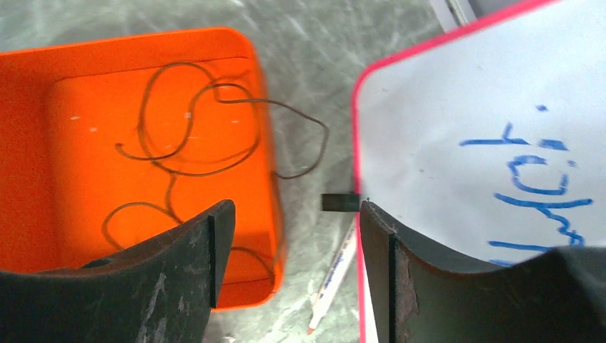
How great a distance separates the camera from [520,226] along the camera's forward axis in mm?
146

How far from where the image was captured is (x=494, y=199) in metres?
0.16

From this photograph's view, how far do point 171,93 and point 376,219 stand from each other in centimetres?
21.3

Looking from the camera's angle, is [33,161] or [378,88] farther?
[33,161]

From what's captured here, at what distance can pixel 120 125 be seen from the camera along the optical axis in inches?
9.97

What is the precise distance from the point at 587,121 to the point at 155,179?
27.3 centimetres

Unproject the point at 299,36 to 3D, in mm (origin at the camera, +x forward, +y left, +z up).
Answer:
(258, 8, 111)

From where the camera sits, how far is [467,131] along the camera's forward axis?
16.6 cm

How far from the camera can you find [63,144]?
252 mm

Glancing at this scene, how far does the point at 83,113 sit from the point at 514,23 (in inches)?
11.98

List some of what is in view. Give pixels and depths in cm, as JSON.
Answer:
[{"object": "marker pen", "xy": [336, 274], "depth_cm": 24.8}, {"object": "orange tray", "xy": [28, 143], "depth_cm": 23.7}]

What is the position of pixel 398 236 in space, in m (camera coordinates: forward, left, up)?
(0.095, -0.028, -0.020)

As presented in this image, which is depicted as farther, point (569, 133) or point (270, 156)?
point (270, 156)

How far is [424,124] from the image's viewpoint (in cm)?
18.7

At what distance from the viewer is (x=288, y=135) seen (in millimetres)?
257

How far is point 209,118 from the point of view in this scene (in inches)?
10.01

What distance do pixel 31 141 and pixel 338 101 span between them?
0.24 m

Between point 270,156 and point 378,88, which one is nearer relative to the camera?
point 378,88
